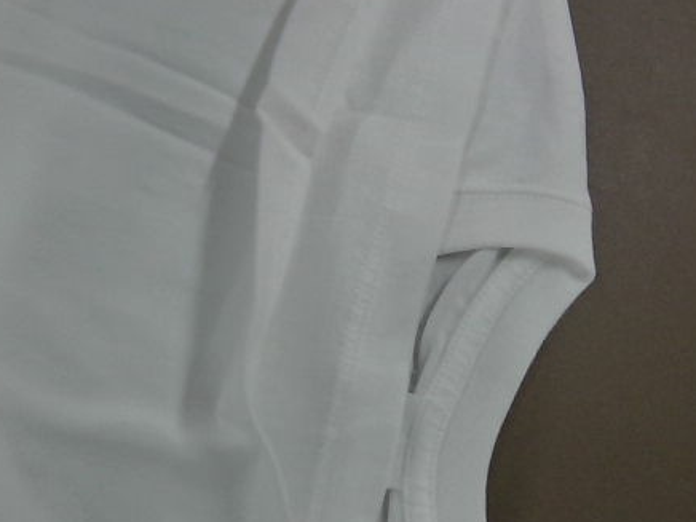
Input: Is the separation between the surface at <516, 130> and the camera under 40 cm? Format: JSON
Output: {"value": true}
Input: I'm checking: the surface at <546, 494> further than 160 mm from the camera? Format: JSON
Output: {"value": true}
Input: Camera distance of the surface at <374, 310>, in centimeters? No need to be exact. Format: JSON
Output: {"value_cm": 24}
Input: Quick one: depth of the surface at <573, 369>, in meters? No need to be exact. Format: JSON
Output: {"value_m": 0.24}
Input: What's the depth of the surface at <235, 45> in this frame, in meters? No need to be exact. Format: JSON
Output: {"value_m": 0.25}
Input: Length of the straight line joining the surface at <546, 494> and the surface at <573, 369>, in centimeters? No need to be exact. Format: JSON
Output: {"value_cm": 4}
